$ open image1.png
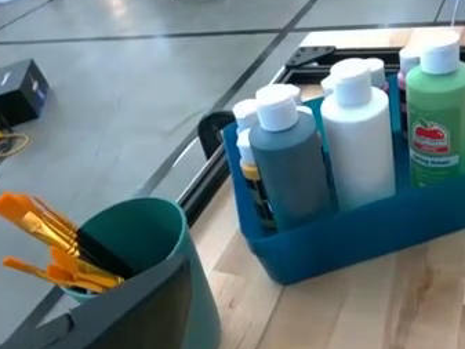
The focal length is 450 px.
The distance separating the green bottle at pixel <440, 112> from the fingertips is 24.9 centimeters.
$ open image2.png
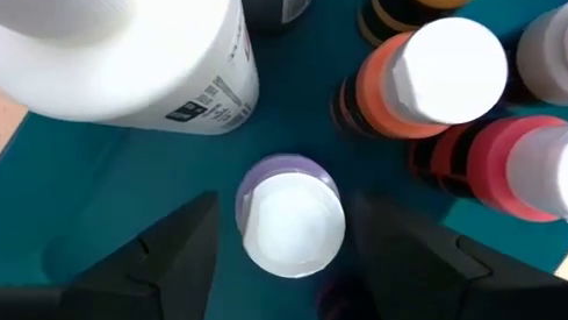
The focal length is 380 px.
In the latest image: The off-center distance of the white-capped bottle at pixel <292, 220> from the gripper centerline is 0.2 centimeters to the left.
